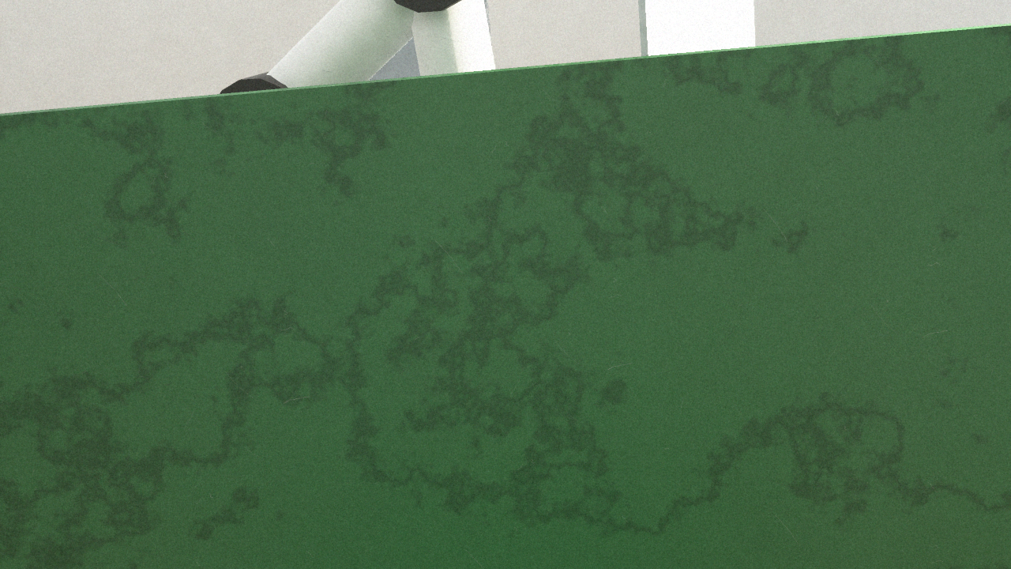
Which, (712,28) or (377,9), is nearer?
(377,9)

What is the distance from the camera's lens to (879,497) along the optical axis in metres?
1.071

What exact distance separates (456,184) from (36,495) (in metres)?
0.389

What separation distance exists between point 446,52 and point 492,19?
357.7 centimetres

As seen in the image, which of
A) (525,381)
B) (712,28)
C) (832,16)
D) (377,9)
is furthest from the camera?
(832,16)

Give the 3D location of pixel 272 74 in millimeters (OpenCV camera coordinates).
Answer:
(-231, -208, 1354)

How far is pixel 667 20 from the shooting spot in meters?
1.328

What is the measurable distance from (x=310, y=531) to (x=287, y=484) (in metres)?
0.042

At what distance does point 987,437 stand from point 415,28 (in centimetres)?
63.9

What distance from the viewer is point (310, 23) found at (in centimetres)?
471.1

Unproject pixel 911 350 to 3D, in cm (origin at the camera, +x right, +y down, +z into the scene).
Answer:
(31.2, 5.1, 104.6)

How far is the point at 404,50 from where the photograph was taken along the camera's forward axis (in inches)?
61.42

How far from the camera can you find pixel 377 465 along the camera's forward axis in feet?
3.382

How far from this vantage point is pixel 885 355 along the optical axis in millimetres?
1045

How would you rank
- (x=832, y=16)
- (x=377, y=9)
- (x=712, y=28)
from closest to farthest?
1. (x=377, y=9)
2. (x=712, y=28)
3. (x=832, y=16)

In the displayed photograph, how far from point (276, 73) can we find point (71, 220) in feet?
1.386

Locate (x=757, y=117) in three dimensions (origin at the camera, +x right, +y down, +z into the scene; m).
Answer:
(0.184, -0.122, 0.995)

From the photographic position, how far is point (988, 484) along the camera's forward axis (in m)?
1.077

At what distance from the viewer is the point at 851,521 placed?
1074mm

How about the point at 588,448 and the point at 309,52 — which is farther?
the point at 309,52

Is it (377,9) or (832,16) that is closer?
(377,9)

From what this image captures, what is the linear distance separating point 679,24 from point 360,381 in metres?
0.547

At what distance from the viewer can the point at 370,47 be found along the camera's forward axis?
4.323 ft
